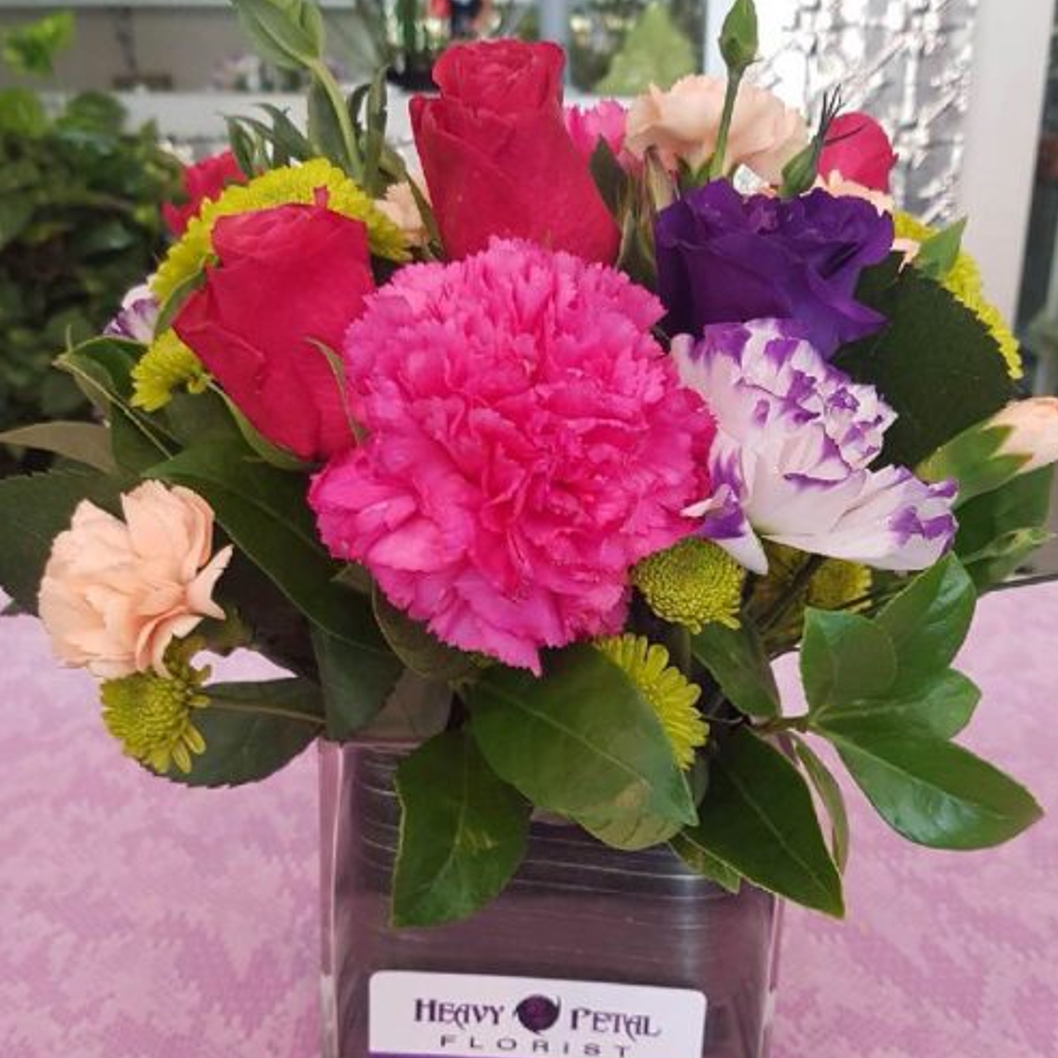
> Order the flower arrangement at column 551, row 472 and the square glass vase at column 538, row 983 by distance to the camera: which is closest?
the flower arrangement
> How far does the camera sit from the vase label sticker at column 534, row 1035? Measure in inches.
20.1 inches
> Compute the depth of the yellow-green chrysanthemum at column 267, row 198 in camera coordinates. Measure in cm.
45.0 centimetres
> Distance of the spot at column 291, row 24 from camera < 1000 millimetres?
yes
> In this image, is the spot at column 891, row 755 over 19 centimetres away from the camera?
yes
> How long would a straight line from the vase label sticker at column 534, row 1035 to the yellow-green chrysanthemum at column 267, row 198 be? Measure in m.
0.203 metres
